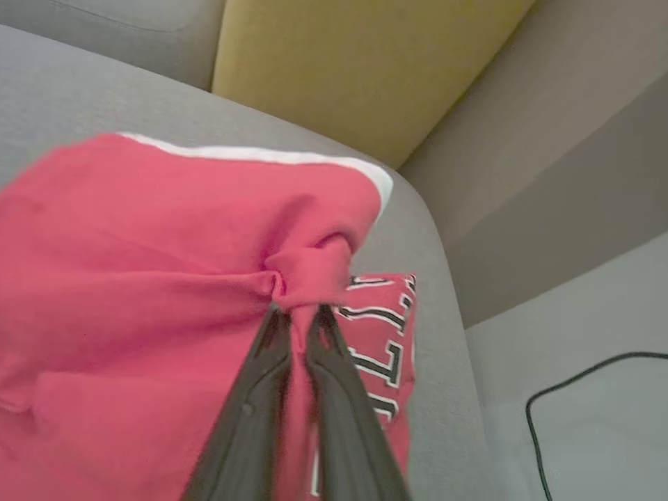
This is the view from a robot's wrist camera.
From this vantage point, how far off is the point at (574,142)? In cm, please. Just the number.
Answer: 35.6
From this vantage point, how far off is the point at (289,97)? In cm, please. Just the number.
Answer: 43.6
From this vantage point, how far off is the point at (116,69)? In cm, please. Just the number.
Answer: 31.9
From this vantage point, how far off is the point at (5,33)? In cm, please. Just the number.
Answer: 27.8
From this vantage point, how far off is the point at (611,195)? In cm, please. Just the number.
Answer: 39.9
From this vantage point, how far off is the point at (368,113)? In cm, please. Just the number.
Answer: 46.1
